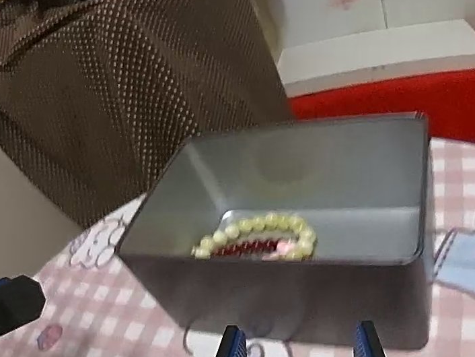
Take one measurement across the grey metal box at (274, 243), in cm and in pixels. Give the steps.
Real size ≈ 11.3 cm
Edge pixels: (274, 126), (274, 337)
Size in pixels = 337 − 126 = 211 px
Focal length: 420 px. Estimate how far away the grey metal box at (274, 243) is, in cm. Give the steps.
Distance = focal length × real size ÷ size in pixels = 420 × 11.3 ÷ 211 = 22.5 cm
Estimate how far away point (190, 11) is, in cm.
69.9
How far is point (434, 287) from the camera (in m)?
0.206
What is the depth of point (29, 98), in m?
0.683
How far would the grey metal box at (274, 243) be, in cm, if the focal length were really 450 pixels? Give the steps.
Distance = focal length × real size ÷ size in pixels = 450 × 11.3 ÷ 211 = 24.1 cm
